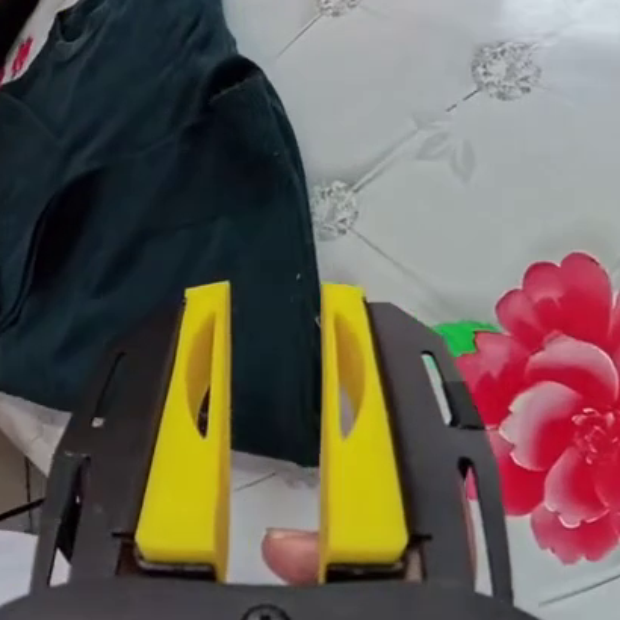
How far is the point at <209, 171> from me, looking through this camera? 240 millimetres
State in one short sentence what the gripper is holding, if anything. The gripper's jaws are open and it isn't holding anything.
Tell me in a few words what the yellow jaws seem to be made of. Molded or printed plastic.
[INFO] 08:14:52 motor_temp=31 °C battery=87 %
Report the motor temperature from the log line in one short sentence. The motor temperature is 31 °C.
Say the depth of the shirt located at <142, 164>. 273 millimetres
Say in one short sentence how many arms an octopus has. An octopus has eight arms.
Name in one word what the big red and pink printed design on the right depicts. Flower
